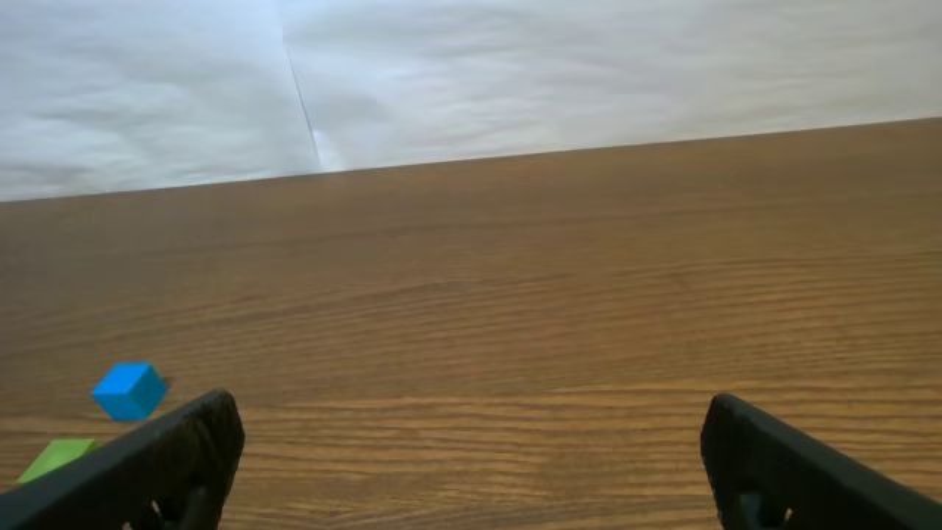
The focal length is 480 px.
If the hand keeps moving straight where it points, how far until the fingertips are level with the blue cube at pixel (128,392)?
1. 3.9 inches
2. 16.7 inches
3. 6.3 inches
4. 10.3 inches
3
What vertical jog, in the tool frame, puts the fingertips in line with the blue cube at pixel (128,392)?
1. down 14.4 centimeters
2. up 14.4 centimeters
1
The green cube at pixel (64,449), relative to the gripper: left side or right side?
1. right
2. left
2
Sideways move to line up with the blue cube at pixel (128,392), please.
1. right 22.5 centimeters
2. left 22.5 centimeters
2
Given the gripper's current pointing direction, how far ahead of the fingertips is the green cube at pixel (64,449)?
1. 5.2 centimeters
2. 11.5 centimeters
2
